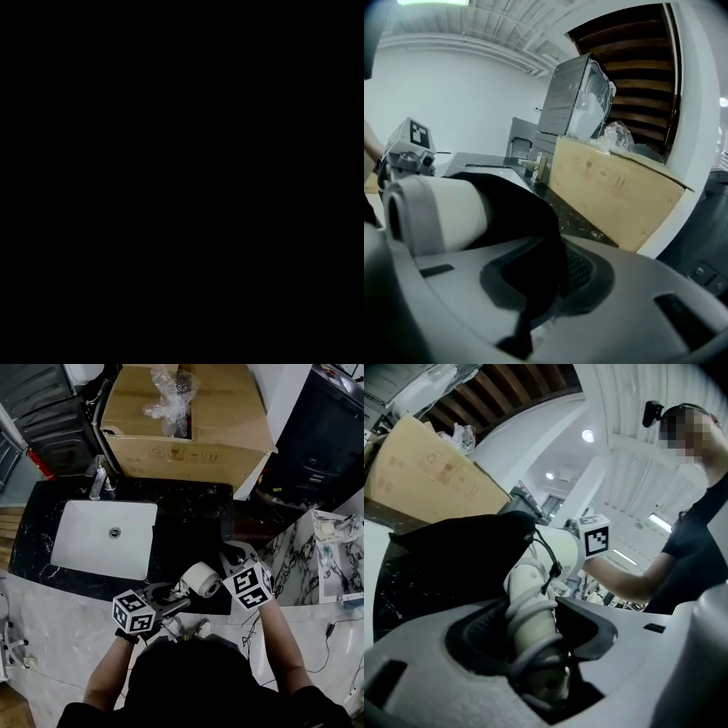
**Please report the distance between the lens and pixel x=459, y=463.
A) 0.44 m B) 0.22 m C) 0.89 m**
B

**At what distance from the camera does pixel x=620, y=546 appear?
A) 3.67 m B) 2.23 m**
A

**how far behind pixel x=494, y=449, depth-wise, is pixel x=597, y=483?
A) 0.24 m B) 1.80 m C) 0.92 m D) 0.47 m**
D

